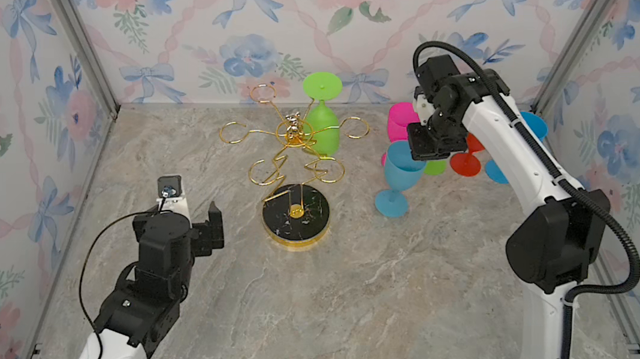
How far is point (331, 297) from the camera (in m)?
0.90
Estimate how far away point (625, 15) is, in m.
0.96
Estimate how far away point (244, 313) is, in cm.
87.7
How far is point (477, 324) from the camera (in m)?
0.87
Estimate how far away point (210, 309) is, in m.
0.89
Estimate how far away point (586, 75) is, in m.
1.08
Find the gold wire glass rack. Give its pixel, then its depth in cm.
(296, 215), 99.9 cm
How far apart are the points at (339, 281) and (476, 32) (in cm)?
68.1
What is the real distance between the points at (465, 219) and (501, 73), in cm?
43.2
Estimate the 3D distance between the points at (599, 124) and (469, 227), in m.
0.39
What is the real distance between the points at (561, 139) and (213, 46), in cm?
95.0
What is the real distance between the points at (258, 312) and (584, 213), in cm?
59.1
